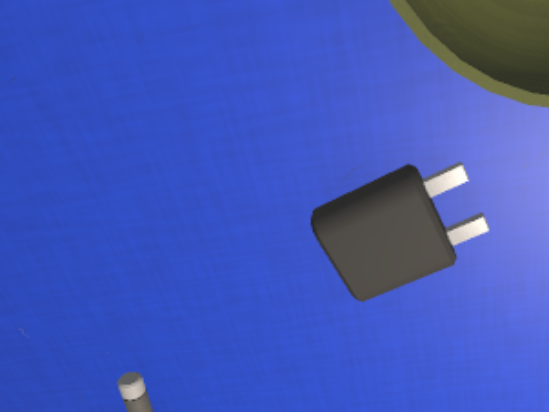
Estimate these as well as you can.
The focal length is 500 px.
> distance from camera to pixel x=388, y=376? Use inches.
8.9 inches
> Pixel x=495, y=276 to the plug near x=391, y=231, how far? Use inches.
2.3 inches
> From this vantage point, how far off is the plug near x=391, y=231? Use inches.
6.9 inches
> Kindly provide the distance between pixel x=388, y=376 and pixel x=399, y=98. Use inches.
5.1 inches
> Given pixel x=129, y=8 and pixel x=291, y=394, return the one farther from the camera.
Pixel x=291, y=394
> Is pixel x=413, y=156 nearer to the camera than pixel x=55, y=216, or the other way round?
Pixel x=413, y=156
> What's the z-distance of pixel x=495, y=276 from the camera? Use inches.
7.7 inches
